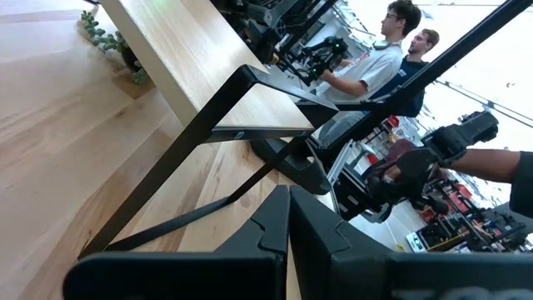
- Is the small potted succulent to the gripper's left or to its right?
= left
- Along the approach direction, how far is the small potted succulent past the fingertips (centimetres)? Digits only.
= 29.0
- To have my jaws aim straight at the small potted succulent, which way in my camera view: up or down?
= up
